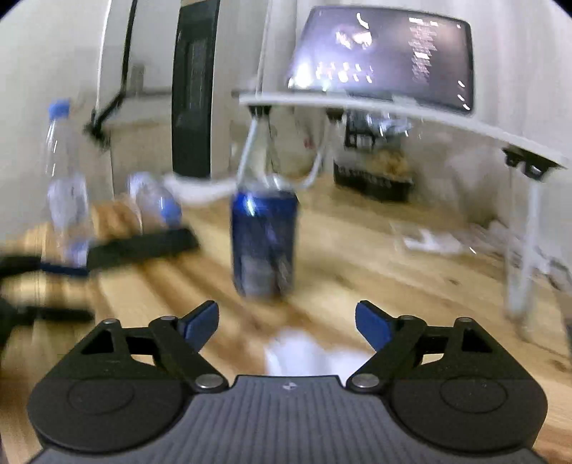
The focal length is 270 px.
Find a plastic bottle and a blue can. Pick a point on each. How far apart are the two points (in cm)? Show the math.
Plastic bottle: at (157, 208), depth ≈ 33.4 cm
Blue can: at (263, 223), depth ≈ 20.5 cm
Gap across the image ≈ 16.4 cm
Depth gap = 33.4 - 20.5 = 12.9 cm
Distance = √(gap across the image² + depth gap²) = √(16.4² + 12.9²) = 20.9 cm
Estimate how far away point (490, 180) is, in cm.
46.3
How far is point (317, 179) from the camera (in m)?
0.51
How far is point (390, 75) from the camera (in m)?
0.23
